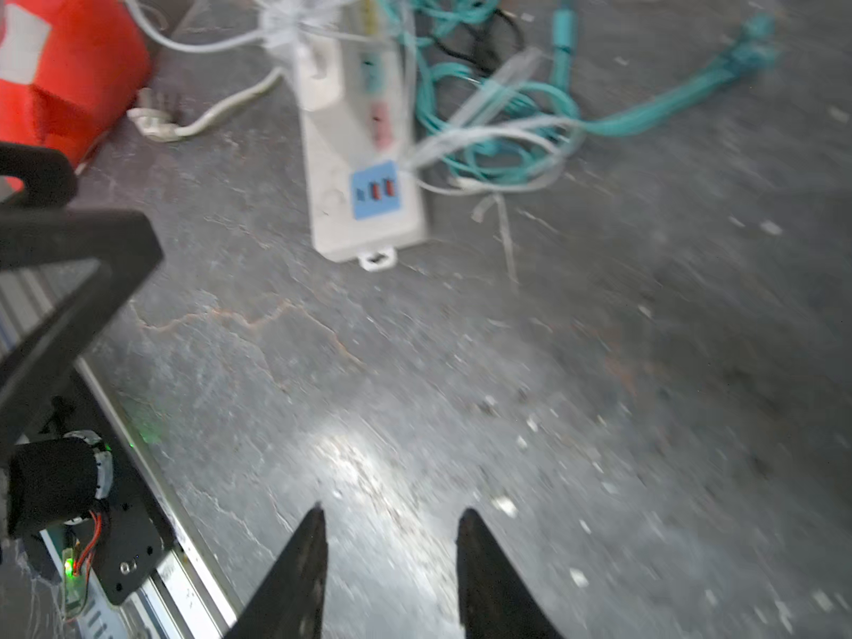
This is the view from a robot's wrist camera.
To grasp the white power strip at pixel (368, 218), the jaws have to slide left.
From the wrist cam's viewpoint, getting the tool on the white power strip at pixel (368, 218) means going up.
